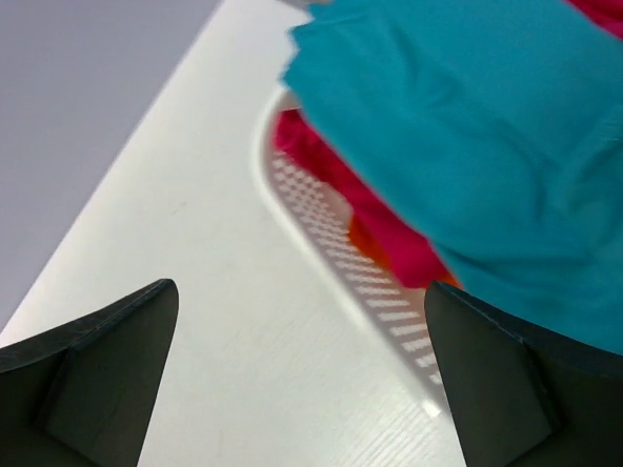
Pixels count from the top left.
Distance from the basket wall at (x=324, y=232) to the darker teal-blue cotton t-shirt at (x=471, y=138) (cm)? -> 11.5 cm
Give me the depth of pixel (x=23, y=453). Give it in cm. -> 6.9 cm
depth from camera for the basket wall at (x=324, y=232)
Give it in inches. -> 11.6 in
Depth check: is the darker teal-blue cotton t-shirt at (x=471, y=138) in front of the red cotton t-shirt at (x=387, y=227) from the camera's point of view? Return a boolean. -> true
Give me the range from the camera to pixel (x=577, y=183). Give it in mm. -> 211 mm
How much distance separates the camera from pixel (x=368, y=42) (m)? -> 0.263 m
